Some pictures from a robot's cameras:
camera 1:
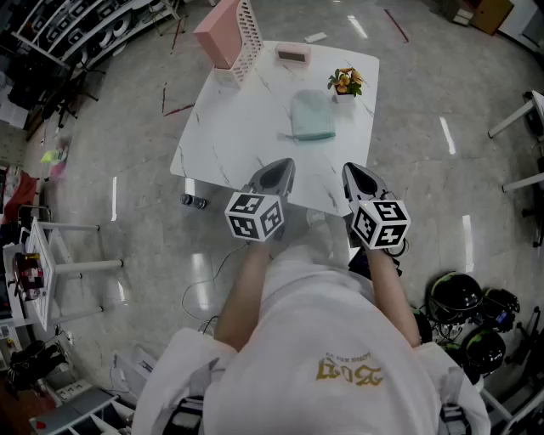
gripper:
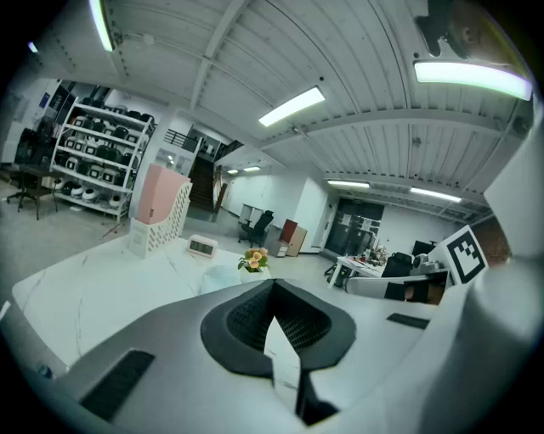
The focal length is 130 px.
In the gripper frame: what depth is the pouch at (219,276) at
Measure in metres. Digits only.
0.36

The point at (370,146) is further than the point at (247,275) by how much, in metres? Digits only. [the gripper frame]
1.48

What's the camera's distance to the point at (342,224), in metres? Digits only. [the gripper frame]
4.34

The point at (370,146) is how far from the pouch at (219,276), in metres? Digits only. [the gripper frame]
2.97

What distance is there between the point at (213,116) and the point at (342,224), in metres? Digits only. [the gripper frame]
5.13

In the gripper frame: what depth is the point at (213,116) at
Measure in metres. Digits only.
2.43

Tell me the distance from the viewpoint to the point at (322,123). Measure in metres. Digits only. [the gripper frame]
1.87

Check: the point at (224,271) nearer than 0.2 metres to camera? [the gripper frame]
No

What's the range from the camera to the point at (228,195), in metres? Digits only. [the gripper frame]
5.29

